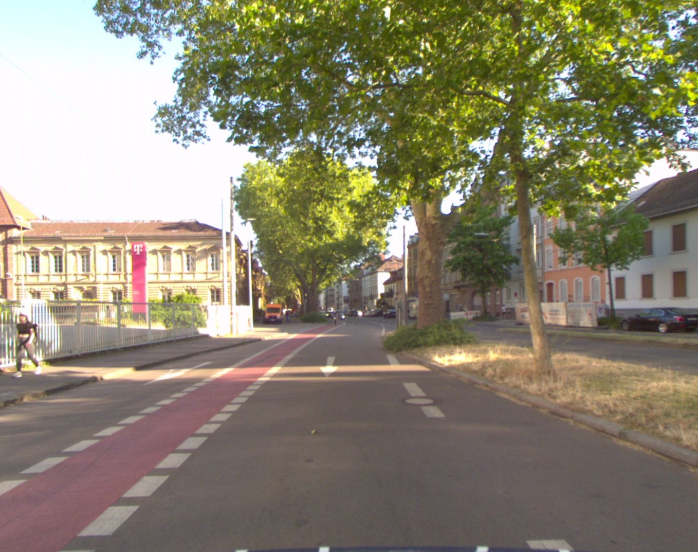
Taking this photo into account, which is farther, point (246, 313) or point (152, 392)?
point (246, 313)

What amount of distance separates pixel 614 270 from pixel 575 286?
5266mm

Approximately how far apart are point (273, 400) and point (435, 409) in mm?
3008

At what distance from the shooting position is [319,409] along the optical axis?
759 cm

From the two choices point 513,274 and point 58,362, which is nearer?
point 58,362

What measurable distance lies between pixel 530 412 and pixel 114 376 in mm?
10542

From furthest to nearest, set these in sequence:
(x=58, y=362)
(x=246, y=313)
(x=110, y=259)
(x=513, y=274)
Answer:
(x=513, y=274), (x=110, y=259), (x=246, y=313), (x=58, y=362)

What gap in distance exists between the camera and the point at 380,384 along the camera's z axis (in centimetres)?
1001

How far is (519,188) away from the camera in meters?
8.80

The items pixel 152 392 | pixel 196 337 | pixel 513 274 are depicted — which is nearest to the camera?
pixel 152 392

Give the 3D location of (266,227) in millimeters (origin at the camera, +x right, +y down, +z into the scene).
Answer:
(-11193, -6306, 62168)

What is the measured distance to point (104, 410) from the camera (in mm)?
8232

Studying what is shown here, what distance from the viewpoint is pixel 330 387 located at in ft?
32.7

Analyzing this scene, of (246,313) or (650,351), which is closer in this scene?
(650,351)

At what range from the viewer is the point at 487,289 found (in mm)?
53300

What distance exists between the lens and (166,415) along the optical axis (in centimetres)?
759

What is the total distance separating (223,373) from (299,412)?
6244 millimetres

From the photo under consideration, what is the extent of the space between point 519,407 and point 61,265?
62.9 m

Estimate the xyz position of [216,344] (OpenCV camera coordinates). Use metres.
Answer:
(-6.77, 3.50, 23.12)

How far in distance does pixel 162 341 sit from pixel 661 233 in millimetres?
34806

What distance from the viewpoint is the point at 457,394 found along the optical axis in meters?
8.76

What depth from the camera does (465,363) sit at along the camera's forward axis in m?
11.6

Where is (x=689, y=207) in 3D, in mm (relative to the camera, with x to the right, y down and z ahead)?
(21985, -4349, 32207)
